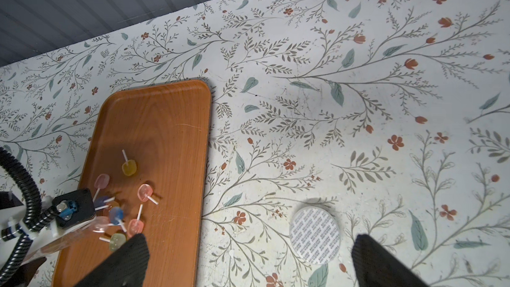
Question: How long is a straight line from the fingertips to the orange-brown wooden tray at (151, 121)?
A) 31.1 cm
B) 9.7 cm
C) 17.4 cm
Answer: A

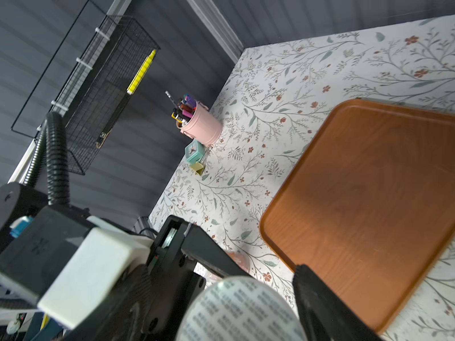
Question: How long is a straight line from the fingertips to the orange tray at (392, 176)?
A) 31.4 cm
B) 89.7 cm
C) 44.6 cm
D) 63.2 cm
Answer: A

